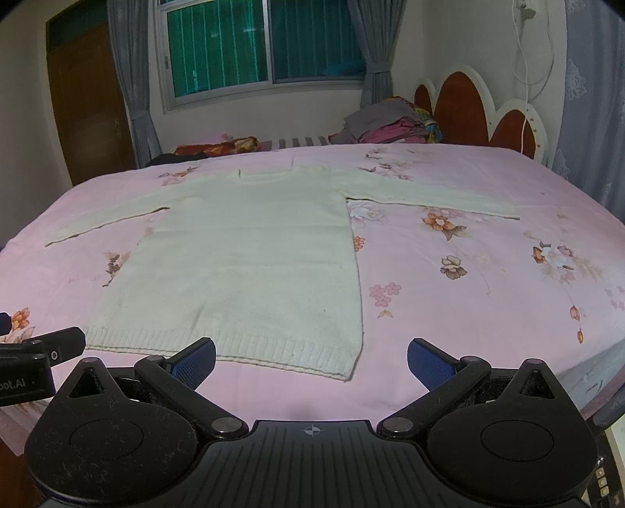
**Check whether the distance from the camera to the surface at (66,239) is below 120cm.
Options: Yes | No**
Yes

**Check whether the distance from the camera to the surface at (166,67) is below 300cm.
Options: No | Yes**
Yes

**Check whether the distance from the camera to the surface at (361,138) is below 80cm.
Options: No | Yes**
No

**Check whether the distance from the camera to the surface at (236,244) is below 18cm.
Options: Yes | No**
No

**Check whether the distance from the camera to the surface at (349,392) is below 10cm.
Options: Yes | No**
No

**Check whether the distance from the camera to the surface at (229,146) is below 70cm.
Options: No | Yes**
No

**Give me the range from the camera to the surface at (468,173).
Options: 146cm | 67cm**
67cm

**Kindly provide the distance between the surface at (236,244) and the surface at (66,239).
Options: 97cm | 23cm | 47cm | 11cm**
47cm

